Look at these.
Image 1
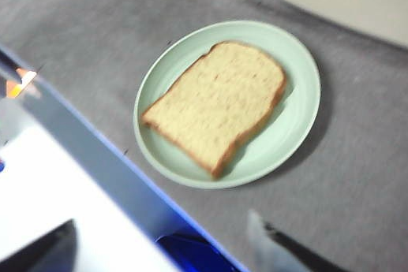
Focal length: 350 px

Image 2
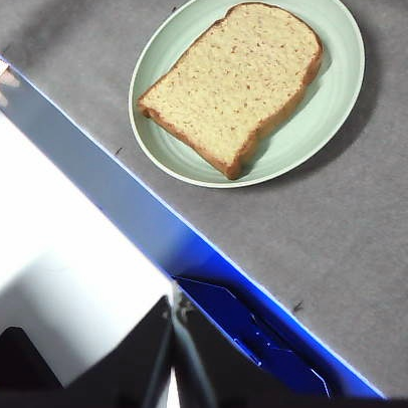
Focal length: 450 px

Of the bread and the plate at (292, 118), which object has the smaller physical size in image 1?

The bread.

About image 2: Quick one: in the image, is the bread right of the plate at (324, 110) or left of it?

Left.

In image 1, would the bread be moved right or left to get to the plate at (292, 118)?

Right.

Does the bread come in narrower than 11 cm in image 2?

No.

